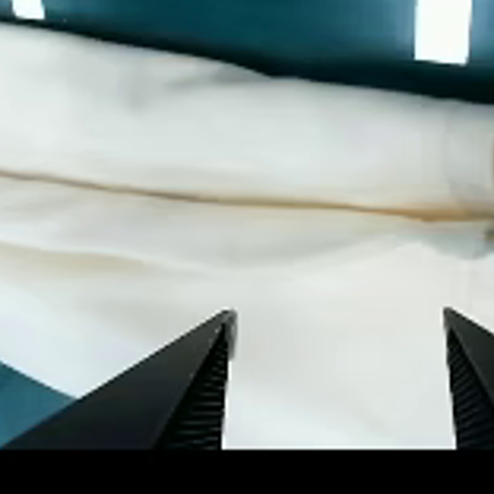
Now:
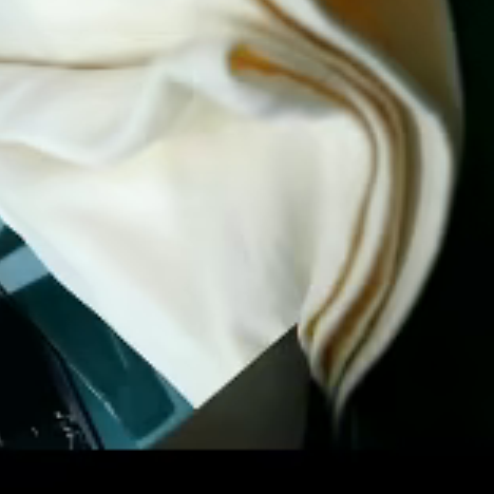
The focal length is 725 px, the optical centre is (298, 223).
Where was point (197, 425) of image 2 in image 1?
on the gripper
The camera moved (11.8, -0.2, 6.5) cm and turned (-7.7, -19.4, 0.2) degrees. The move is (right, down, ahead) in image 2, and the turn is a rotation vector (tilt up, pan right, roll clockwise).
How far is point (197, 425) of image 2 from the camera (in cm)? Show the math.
Match in image 1: it moves with the camera, so can't triangulate
Estimated depth ≈ 11.0 cm
